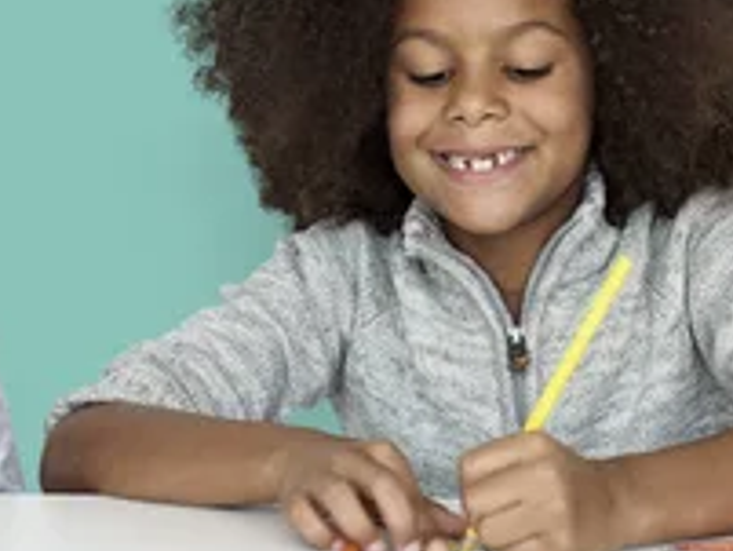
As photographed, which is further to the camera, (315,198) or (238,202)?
(238,202)

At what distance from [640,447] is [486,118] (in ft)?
0.76

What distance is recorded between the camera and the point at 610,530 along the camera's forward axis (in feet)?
4.00

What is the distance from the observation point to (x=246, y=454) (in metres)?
1.37

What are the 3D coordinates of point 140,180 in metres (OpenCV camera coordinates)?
(-0.19, -0.08, 2.18)

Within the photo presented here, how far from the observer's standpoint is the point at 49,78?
2.16 m

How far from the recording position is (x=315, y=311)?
1675mm

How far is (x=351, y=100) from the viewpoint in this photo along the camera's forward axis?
66.6 inches

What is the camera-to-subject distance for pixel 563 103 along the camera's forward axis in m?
1.62

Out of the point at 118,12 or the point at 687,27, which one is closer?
the point at 687,27

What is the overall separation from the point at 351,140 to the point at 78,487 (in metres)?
0.36

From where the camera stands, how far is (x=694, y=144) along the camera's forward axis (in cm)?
167

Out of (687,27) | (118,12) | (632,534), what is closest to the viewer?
(632,534)

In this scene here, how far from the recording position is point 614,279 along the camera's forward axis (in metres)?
1.32

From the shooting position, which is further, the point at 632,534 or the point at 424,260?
the point at 424,260

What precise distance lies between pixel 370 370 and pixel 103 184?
56cm

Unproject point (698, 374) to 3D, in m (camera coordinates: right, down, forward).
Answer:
(0.21, 0.06, 1.65)

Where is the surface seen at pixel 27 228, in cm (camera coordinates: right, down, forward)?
(-28, -4, 220)

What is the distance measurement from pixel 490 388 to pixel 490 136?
0.54 ft

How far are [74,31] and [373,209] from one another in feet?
1.66

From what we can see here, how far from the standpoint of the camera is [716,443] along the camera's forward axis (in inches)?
51.4

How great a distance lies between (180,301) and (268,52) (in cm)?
53

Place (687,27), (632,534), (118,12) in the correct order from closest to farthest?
(632,534) < (687,27) < (118,12)
